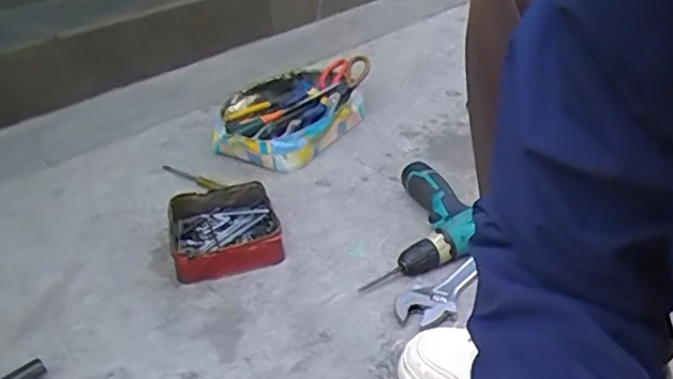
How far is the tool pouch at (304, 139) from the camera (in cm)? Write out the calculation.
Endpoints: (212, 145), (364, 115)
Real span: about 29.6 cm
Span in the image = sqrt((364 - 212)^2 + (145 - 115)^2) = 155 px
Focal length: about 620 px
Distance from the camera = focal length * real span / span in the image = 620 * 29.6 / 155 = 118.4 cm
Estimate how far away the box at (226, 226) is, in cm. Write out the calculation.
Endpoints: (169, 244), (280, 223)
Real span: about 16.6 cm
Span in the image = sqrt((280 - 169)^2 + (244 - 223)^2) = 113 px
Distance from the camera = focal length * real span / span in the image = 620 * 16.6 / 113 = 91.1 cm
